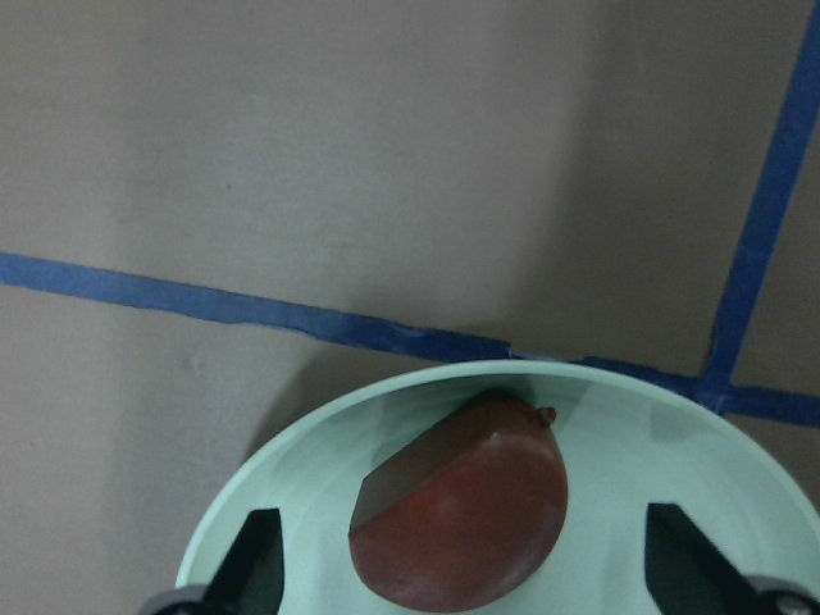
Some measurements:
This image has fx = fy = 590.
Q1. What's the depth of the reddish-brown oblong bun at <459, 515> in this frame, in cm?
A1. 15.0 cm

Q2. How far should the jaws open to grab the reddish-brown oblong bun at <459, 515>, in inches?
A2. 2.4 in

